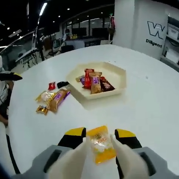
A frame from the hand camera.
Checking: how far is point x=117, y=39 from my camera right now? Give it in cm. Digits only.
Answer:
203.9
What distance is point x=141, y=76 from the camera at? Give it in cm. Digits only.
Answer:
30.4
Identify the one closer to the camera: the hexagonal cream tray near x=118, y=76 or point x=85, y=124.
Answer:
point x=85, y=124
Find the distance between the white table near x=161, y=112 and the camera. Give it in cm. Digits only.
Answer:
15.7
